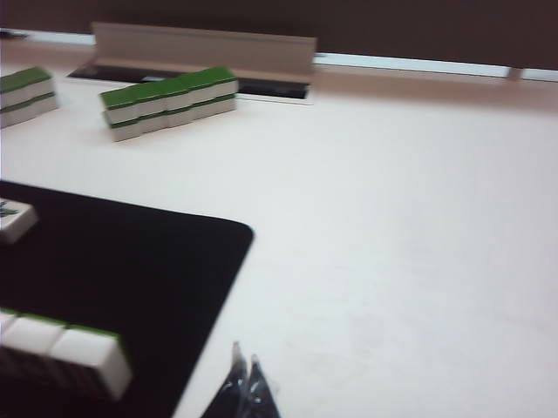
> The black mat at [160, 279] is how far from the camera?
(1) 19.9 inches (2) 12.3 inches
(2)
